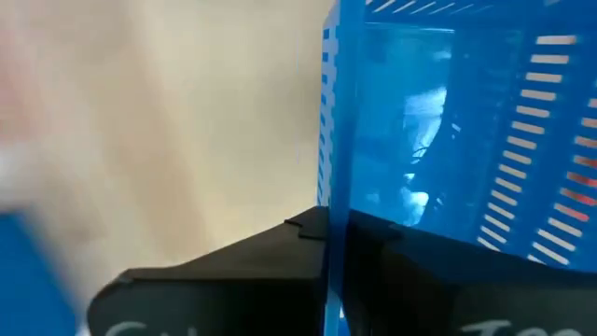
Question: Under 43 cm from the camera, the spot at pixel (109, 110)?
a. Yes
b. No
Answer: a. Yes

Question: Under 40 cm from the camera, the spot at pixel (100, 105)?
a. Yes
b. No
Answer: a. Yes

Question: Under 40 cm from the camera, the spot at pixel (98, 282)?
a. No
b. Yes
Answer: b. Yes

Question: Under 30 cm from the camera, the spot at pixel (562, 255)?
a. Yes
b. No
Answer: a. Yes

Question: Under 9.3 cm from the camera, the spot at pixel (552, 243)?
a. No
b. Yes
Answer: a. No

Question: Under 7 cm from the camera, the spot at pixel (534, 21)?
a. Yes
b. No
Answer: b. No

